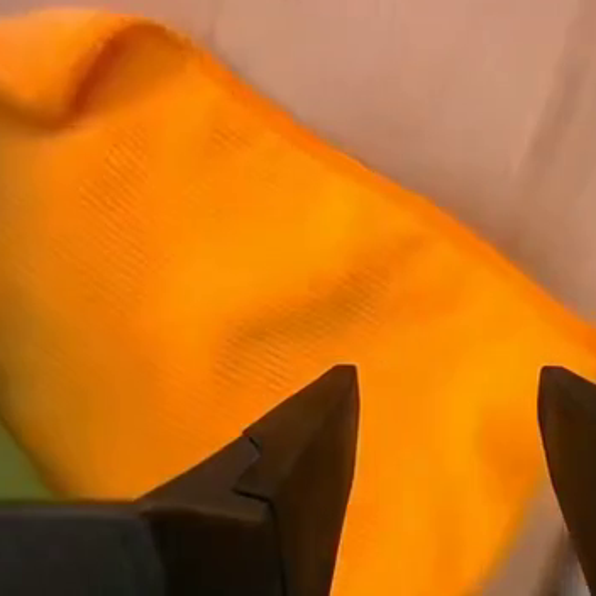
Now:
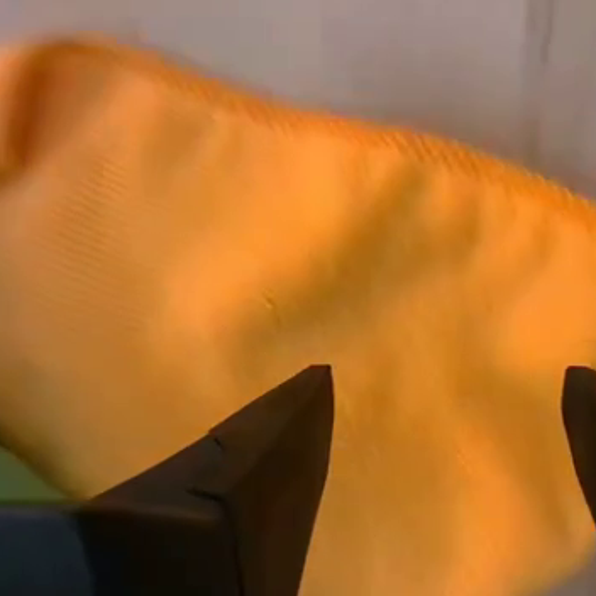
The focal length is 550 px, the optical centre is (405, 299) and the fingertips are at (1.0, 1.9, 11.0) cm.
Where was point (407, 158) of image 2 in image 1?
[415, 219]
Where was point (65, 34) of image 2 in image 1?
[147, 16]
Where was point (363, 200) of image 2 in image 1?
[366, 242]
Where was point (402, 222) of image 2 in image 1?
[394, 271]
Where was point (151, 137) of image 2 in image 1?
[199, 131]
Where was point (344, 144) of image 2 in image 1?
[367, 193]
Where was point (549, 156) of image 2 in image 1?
[526, 253]
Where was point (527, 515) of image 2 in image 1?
[424, 558]
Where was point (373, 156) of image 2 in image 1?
[389, 211]
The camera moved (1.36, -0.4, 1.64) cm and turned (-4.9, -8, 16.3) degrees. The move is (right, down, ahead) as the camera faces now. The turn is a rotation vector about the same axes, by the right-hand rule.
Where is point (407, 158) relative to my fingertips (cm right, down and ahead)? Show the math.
In image 1: (415, 219)
Lens distortion: small
With the camera's turn undone = (415, 219) rotated by (4.9, 8, -16.3) degrees = (462, 159)
Shift in x = 462 - 407 = 55 px
Pixels from centre = 462 - 405 = 57 px
Depth = (focal length · move right - pixels from centre · move ahead) / shift = (550 · 1.36 - 57 · 1.64) / 55 = (748 - 93.48) / 55 = 654.52 / 55 = 11.9 cm
Right of the camera = (x - centre x) · depth / focal length = (407 - 405) · 11.9 / 550 = 0.0 cm
Down from the camera = (y - centre y) · depth / focal length = (158 - 299) · 11.9 / 550 = -3.1 cm
Offset = (right, down, depth) - fingertips = (0.0, -3.1, 11.9) - (1.0, 1.9, 11.0) = (-1.0, -5.0, 0.9) cm
Between the fingers? no
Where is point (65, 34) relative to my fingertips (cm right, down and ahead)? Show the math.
In image 1: (147, 16)
Lens distortion: small
With the camera's turn undone = (147, 16) rotated by (4.9, 8, -16.3) degrees = (154, 48)
Shift in x = 154 - 65 = 89 px
Pixels from centre = 154 - 405 = -251 px
Depth = (focal length · move right - pixels from centre · move ahead) / shift = (550 · 1.36 - (-251) · 1.64) / 89 = (748 - (-411.64)) / 89 = 1159.64 / 89 = 13.0 cm
Right of the camera ≈ -8.2 cm
Down from the camera ≈ -6.4 cm
Offset = (right, down, depth) - fingertips = (-8.2, -6.4, 13.0) - (1.0, 1.9, 11.0) = (-9.2, -8.3, 2.0) cm
Between the fingers? no
